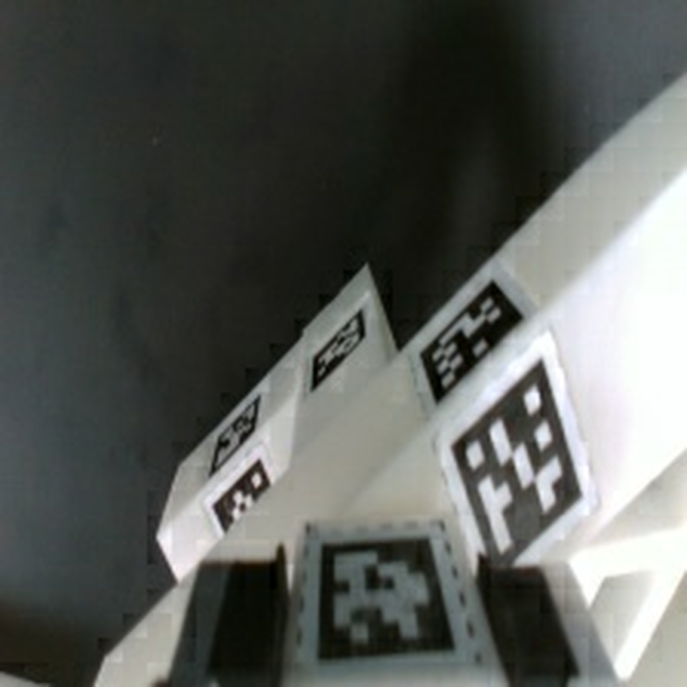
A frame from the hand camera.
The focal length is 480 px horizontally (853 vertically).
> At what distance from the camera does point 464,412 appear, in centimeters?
Its depth is about 9.1 centimeters.
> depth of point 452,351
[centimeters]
It's about 10.3 centimeters away.
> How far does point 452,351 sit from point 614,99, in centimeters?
It's about 12.4 centimeters.
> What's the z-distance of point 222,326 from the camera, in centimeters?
Somewhere near 19.0 centimeters.
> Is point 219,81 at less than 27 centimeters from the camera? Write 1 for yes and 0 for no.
1
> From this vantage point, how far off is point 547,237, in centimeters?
It's about 10.5 centimeters away.
